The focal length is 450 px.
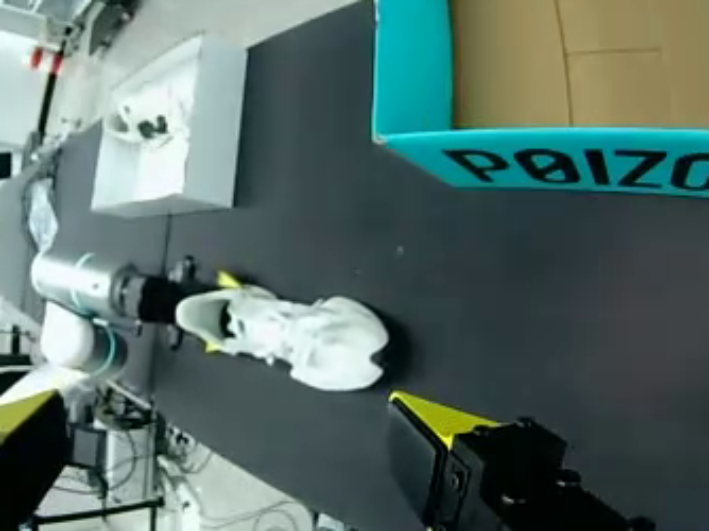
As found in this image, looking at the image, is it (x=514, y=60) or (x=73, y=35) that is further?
(x=73, y=35)

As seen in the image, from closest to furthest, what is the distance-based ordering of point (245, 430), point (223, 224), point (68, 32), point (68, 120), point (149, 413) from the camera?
1. point (245, 430)
2. point (223, 224)
3. point (149, 413)
4. point (68, 120)
5. point (68, 32)

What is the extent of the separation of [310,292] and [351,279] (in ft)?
0.219

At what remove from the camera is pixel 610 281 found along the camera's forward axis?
377 millimetres

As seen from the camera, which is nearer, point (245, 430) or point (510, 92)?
point (510, 92)

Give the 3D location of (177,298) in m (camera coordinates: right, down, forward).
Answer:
(-0.260, 0.051, 0.628)

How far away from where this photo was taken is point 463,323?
46.5 centimetres

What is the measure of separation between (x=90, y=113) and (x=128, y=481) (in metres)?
3.113

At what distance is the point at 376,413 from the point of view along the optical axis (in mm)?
515

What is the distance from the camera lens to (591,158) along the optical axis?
0.308m

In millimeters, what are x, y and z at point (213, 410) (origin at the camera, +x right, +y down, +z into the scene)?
(-222, 243, 689)

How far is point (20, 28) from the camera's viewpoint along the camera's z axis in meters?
3.558

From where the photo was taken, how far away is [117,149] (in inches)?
34.52

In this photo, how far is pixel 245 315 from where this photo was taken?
52.5 cm

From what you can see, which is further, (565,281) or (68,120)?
(68,120)

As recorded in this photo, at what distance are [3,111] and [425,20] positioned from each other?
205.25 inches

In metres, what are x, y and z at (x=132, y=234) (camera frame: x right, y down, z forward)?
(-0.492, -0.068, 0.915)

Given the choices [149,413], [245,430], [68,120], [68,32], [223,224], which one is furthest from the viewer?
[68,32]

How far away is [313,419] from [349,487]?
0.104 metres

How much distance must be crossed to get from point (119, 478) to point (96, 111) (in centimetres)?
297.1

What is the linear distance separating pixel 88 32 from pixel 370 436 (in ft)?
16.122

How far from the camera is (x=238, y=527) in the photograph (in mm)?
1712

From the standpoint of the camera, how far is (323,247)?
585 millimetres
